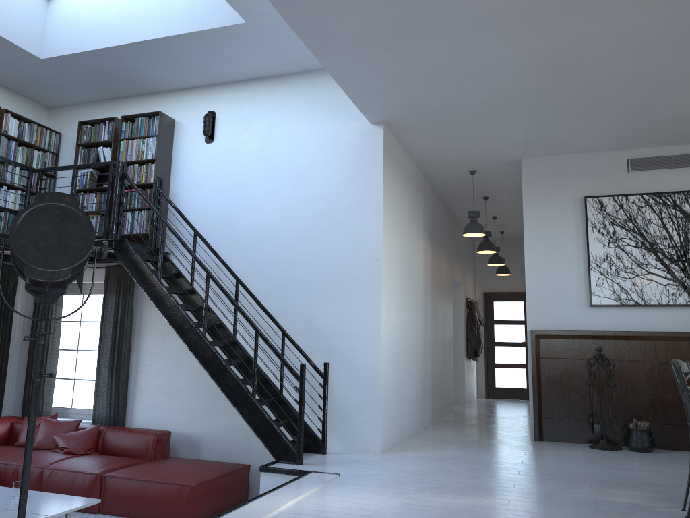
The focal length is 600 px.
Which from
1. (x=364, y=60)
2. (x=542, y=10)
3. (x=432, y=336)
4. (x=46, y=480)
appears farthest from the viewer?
(x=432, y=336)

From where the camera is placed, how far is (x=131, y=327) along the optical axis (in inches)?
268

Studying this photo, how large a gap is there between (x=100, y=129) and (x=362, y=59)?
12.7ft

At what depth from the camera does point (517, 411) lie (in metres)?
9.80

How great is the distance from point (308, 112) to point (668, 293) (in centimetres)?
440

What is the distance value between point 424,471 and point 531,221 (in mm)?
3484

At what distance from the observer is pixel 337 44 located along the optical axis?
468 cm

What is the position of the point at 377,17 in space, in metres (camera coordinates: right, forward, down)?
(0.23, 4.28, -1.56)

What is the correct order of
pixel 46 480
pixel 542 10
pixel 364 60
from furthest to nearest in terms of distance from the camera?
pixel 46 480
pixel 364 60
pixel 542 10

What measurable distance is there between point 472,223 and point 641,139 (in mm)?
2165

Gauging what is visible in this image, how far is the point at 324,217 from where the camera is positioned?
6303 mm

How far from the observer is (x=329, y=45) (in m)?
4.69

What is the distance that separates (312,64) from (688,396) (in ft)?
15.7

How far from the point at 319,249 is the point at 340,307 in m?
0.66

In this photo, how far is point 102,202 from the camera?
616cm

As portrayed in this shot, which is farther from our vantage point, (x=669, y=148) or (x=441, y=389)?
(x=441, y=389)

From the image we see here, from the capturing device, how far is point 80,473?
542 cm

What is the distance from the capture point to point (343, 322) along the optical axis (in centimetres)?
602

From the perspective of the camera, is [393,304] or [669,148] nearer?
[393,304]

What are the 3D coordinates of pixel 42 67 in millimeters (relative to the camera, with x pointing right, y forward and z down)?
(-3405, 6727, -1890)

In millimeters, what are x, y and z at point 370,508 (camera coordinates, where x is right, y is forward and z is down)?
(158, 3724, 1702)

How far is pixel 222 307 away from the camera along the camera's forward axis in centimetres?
651

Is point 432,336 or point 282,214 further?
point 432,336
